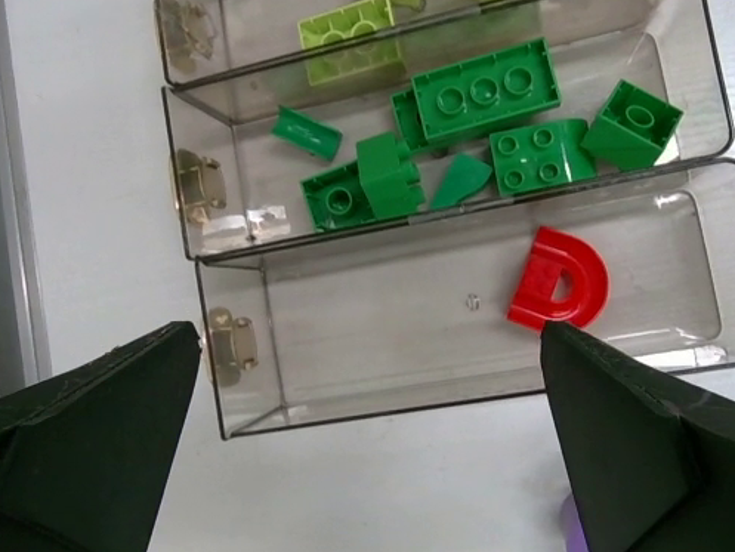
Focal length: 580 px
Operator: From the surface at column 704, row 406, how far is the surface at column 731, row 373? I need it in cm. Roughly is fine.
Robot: 21 centimeters
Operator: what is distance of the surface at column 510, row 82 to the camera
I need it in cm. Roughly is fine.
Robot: 27 centimeters
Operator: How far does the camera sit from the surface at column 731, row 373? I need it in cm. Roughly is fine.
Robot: 26 centimeters
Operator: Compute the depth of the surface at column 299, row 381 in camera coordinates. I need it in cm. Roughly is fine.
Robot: 31 centimeters
